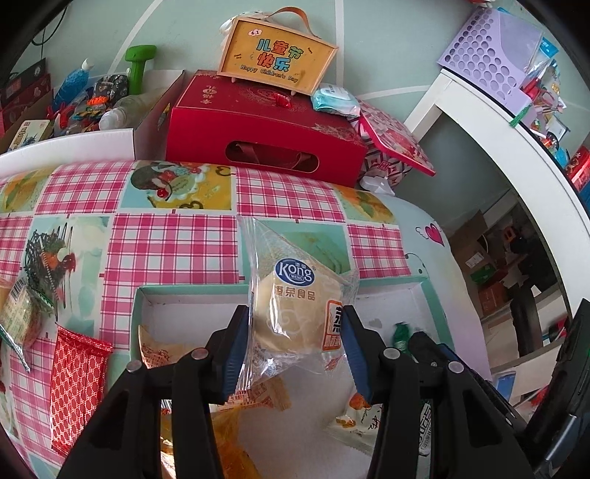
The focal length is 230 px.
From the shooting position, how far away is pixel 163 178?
0.205m

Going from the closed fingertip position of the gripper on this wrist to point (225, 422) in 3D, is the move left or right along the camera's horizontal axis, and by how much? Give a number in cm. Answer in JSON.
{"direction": "left", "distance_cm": 4.1}

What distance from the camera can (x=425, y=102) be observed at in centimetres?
43.7

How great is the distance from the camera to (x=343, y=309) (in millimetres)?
112

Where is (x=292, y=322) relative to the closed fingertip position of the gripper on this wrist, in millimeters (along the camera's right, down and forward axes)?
(0, -1, -22)

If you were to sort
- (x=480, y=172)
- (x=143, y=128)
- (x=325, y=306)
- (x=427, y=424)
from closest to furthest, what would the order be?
(x=325, y=306) < (x=427, y=424) < (x=143, y=128) < (x=480, y=172)

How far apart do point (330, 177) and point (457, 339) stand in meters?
0.343

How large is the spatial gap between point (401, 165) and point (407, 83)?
28.3 centimetres

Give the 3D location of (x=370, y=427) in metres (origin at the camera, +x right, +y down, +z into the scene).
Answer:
(0.063, 0.142, 0.138)

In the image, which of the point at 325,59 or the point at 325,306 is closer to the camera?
the point at 325,306

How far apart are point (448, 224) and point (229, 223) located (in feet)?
4.897

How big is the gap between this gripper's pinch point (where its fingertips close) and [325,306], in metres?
0.025

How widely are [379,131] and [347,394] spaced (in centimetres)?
44.8

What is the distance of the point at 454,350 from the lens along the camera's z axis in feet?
0.655

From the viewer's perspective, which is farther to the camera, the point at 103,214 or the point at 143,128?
the point at 143,128

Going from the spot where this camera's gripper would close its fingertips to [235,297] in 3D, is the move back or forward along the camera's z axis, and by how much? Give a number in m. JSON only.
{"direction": "forward", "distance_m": 0.041}

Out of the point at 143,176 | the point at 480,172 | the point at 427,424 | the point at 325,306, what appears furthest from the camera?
the point at 480,172

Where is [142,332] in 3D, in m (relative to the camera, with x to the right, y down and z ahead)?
(-0.097, 0.050, 0.114)

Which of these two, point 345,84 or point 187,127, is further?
point 345,84

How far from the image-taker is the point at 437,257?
328mm

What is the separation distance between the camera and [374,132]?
1.212 feet

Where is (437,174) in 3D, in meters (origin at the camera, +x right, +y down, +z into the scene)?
(0.624, -0.346, 0.805)

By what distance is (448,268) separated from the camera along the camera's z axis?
32.9 centimetres

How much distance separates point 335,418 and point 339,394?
2.5 centimetres

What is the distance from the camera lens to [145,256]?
0.169 m

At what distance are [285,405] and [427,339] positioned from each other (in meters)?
0.118

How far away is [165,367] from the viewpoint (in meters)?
0.069
